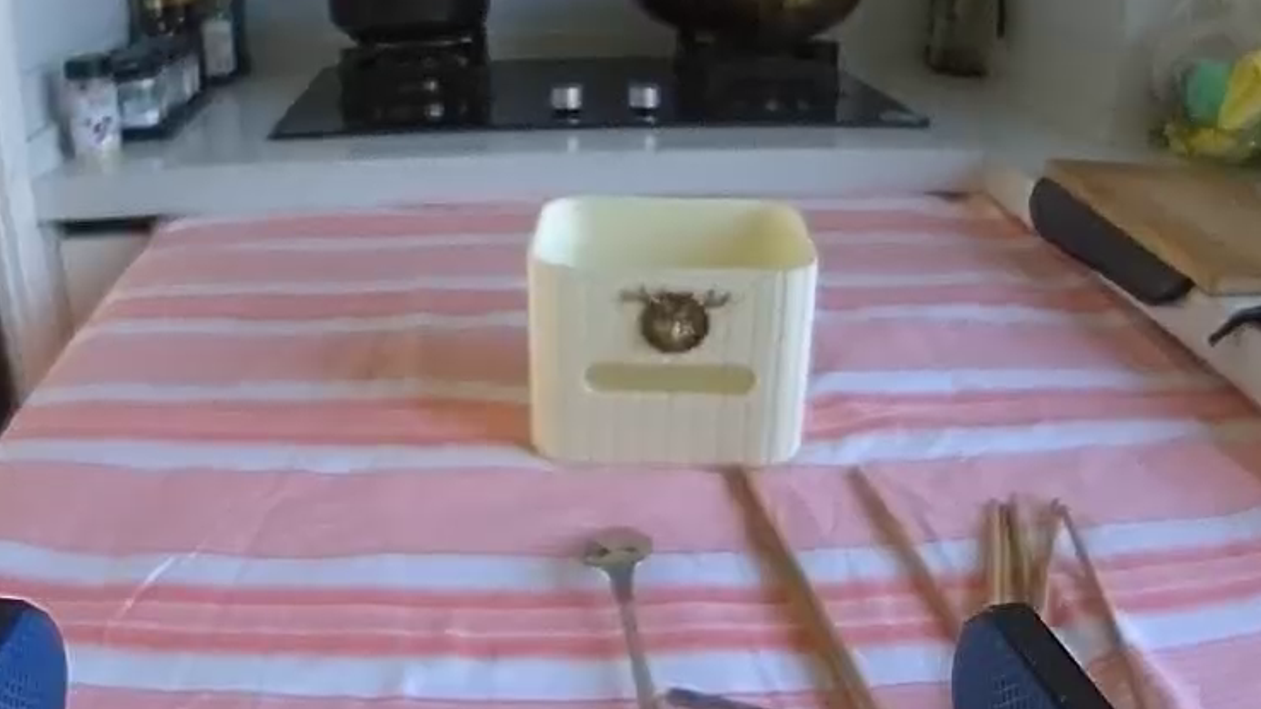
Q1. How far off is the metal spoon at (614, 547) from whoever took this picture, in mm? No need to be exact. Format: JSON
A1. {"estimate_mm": 530}

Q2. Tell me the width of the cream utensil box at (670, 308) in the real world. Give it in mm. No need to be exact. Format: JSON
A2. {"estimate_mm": 156}

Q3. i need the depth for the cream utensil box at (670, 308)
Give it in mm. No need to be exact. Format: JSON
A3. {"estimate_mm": 561}

